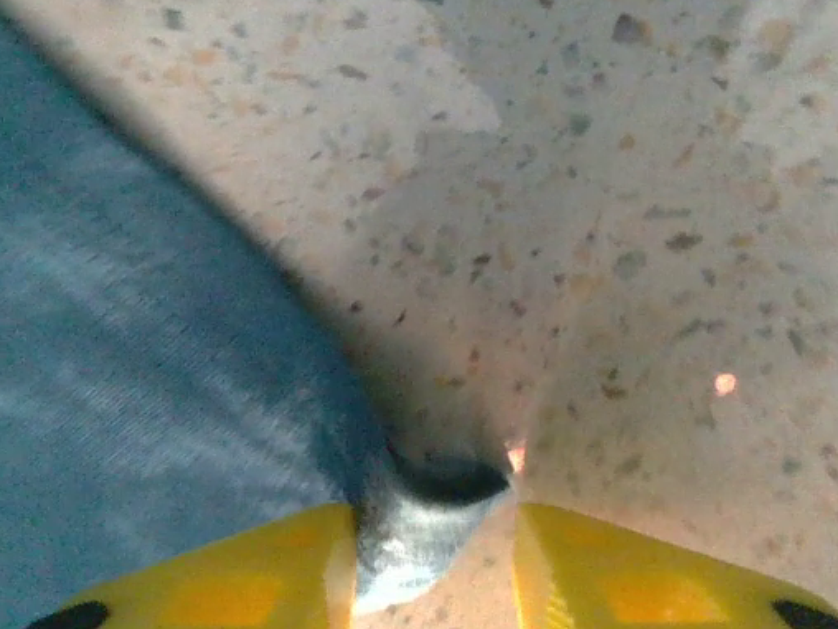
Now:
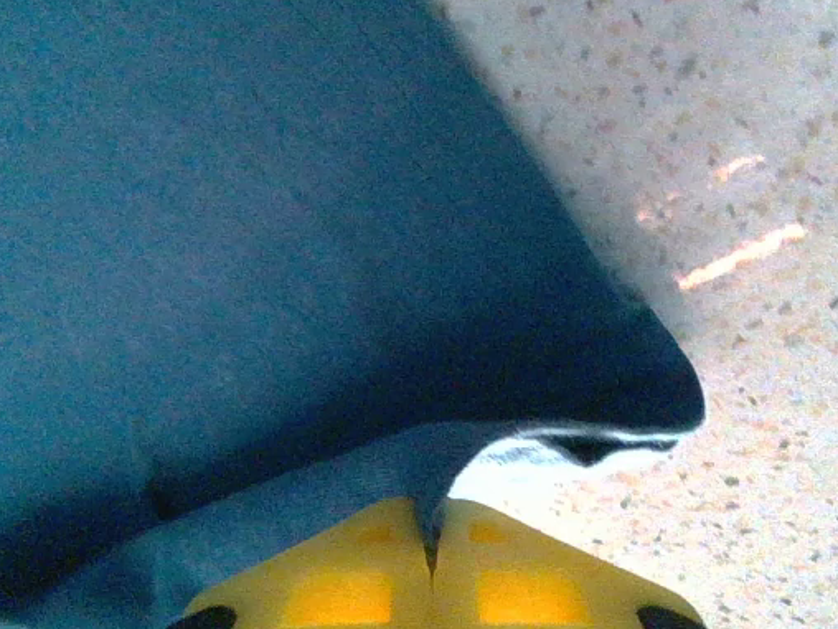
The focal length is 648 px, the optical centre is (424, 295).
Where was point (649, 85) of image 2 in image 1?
[584, 474]
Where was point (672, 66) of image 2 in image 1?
[611, 462]
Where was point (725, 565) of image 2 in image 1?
out of view
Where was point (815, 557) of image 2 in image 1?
out of view
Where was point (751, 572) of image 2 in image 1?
out of view
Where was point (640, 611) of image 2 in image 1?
on the gripper
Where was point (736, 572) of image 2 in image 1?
out of view
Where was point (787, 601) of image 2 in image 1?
out of view
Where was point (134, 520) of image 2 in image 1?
out of view
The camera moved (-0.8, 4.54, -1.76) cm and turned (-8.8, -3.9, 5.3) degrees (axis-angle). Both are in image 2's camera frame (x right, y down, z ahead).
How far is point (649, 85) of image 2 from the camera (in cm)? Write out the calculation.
In image 1: (584, 474)
Lens distortion: small
Corrected for the turn = (584, 474) rotated by (8.8, 3.9, -5.3) degrees = (638, 356)
Disparity in y = 356 − 85 = 271 px
Pixels from centre = 356 − 295 = 61 px
Depth = (focal length × move down − pixels from centre × move ahead) / disparity = (648 × 4.54 − 61 × (-1.76)) / 271 = (2941.92 − (-107.36)) / 271 = 3049.28 / 271 = 11.3 cm
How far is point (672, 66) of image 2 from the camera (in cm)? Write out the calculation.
In image 1: (611, 462)
Lens distortion: small
Corrected for the turn = (611, 462) rotated by (8.8, 3.9, -5.3) degrees = (665, 342)
Disparity in y = 342 − 66 = 276 px
Pixels from centre = 342 − 295 = 47 px
Depth = (focal length × move down − pixels from centre × move ahead) / disparity = (648 × 4.54 − 47 × (-1.76)) / 276 = (2941.92 − (-82.72)) / 276 = 3024.64 / 276 = 11.0 cm
